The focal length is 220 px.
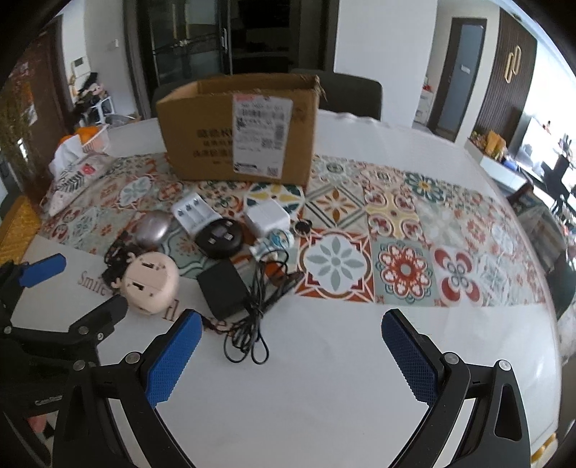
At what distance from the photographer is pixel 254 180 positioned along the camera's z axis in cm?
33.7

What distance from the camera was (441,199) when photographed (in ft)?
1.138

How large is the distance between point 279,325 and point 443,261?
0.787 ft

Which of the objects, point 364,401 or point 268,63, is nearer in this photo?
point 364,401

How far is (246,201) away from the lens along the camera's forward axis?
31.7cm

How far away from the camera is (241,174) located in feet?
1.086

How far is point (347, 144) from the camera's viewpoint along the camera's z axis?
17.53 inches

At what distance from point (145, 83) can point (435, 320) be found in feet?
7.337

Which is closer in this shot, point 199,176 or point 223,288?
point 223,288

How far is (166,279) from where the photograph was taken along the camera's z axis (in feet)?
0.661

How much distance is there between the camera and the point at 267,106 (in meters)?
0.233

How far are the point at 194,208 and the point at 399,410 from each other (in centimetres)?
35.8

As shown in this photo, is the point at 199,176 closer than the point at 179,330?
No

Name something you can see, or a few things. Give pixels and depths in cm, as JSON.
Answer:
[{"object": "adapter", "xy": [223, 288], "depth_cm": 20.4}, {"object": "white table", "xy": [360, 378], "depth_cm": 18.0}]

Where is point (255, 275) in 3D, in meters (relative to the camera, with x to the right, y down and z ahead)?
(-0.037, 0.029, 0.226)

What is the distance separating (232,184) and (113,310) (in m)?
0.277

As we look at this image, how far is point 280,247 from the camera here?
0.805 ft

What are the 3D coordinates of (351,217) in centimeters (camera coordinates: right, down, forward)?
(8.5, -4.3, 30.4)
